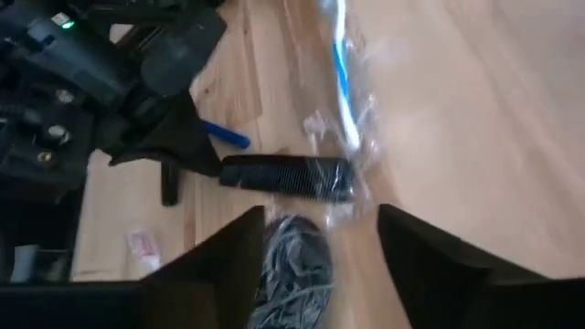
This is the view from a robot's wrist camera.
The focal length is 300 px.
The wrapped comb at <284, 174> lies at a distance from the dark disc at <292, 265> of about 7 cm.
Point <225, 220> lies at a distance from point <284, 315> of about 10 cm.
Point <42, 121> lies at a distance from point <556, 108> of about 25 cm.
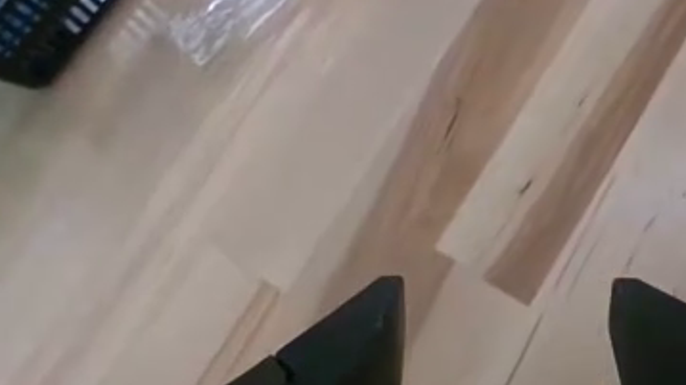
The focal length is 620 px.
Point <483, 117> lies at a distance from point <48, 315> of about 21 cm.
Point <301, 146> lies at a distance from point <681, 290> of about 17 cm.
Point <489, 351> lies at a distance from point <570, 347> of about 3 cm.
